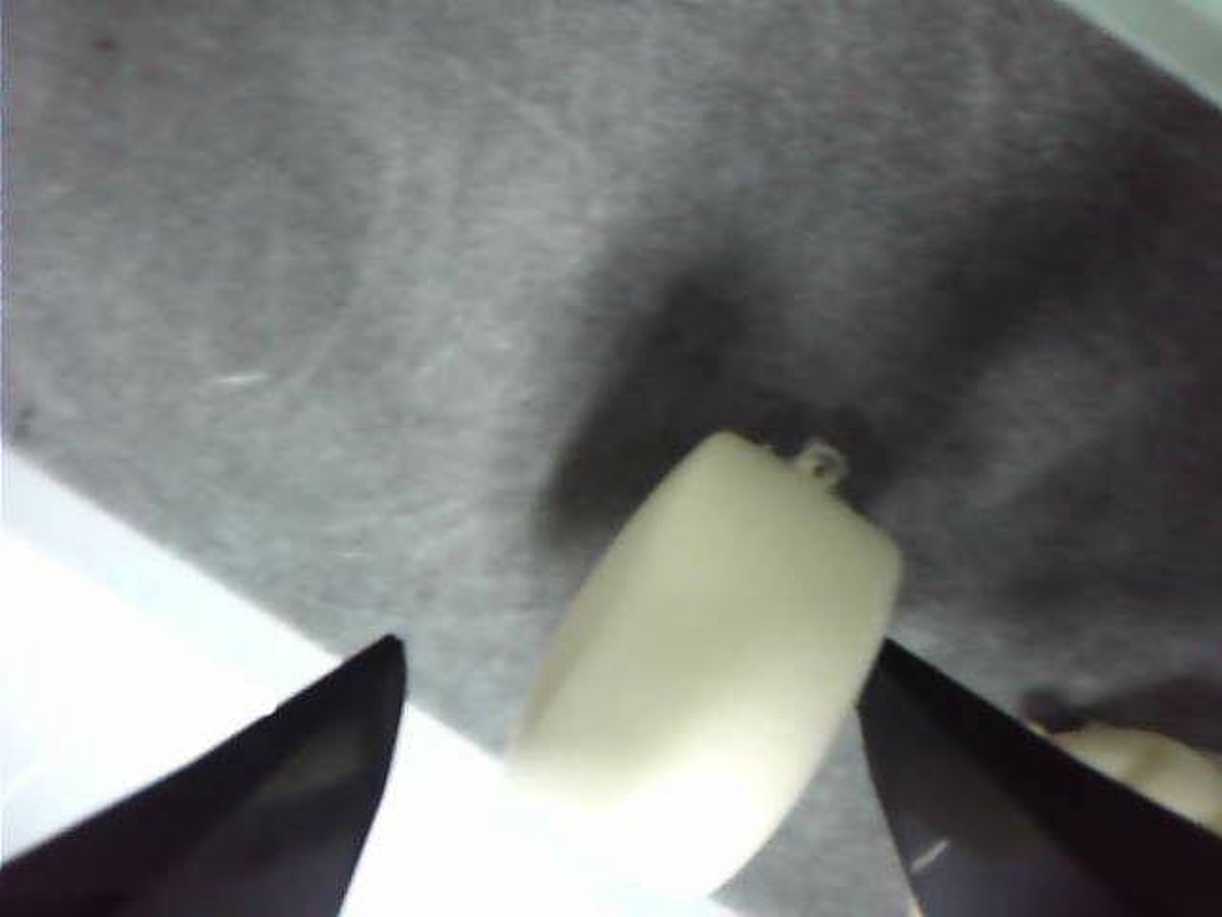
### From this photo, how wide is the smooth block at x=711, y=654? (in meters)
0.040m

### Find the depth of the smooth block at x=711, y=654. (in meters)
0.098m

